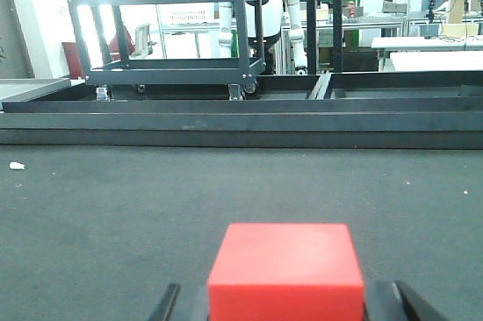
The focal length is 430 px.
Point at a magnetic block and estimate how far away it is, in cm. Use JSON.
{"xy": [285, 282], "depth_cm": 9.3}
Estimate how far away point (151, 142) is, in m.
1.002
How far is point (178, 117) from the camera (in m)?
0.970
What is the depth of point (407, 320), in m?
0.092
